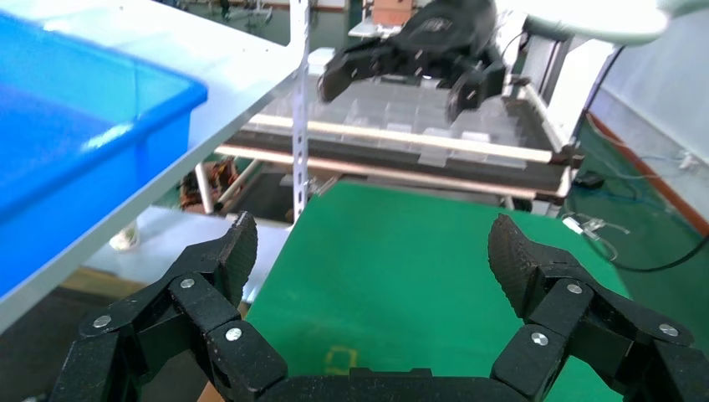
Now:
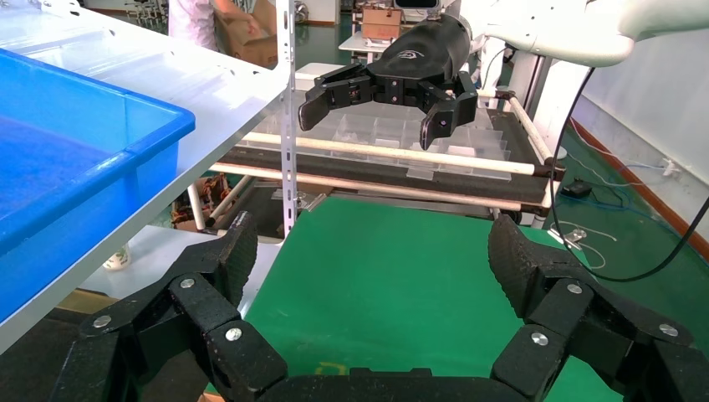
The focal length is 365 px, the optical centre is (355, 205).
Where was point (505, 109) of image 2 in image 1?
[519, 96]
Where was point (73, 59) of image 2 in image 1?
[81, 32]
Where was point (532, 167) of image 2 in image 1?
[548, 154]
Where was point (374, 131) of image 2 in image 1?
[386, 116]
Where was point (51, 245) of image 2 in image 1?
[58, 215]
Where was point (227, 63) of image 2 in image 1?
[240, 39]
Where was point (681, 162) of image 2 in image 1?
[700, 154]
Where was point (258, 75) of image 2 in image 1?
[270, 53]
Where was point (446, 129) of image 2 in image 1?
[473, 102]
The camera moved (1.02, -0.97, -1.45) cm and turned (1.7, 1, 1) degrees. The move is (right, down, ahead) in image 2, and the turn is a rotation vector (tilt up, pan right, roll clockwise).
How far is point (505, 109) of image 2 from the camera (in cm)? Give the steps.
In image 1: (519, 96)
Lens distortion: small
With the camera's turn undone = (519, 96) rotated by (-1.7, -1, -1) degrees = (508, 106)
Parallax in x = 508 - 505 = 3 px, too small to triangulate
Estimated depth: about 136.3 cm
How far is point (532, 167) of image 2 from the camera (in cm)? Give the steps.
In image 1: (548, 154)
Lens distortion: small
With the camera's turn undone = (548, 154) rotated by (-1.7, -1, -1) degrees = (538, 162)
Parallax in x = 538 - 532 = 6 px, too small to triangulate
Estimated depth: about 87.4 cm
